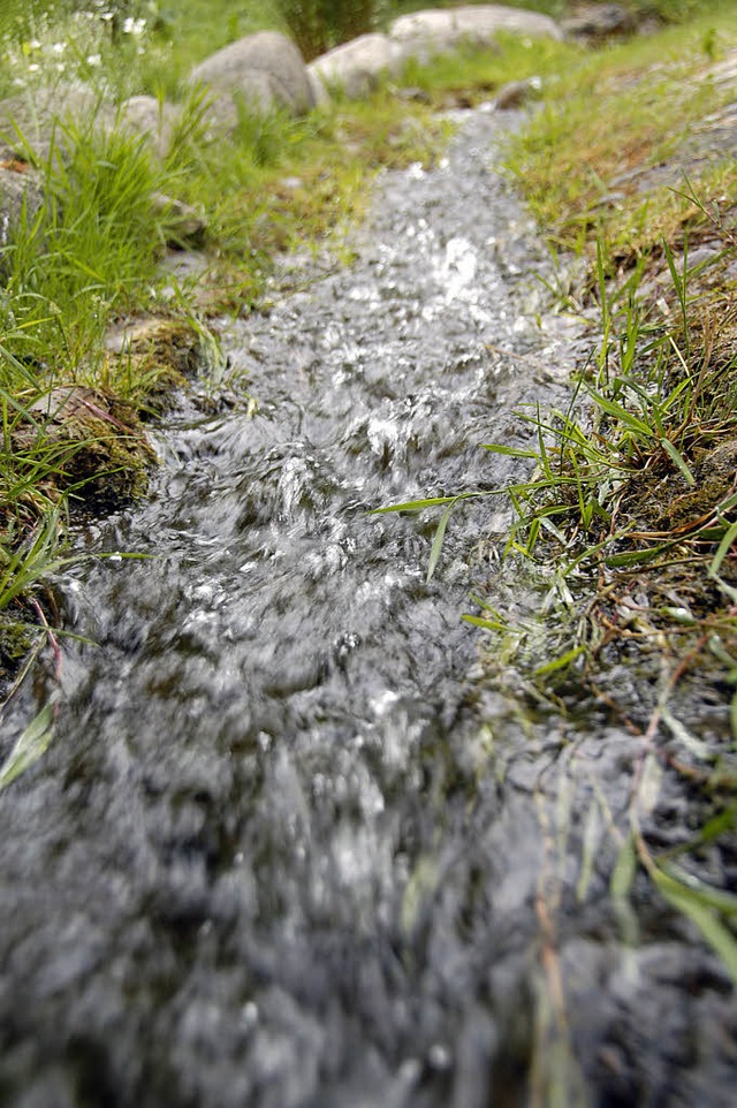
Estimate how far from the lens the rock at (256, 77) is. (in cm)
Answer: 215.4cm
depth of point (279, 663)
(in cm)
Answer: 77.0cm
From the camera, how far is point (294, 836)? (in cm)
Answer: 64.1cm
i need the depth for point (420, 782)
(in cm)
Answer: 66.2cm
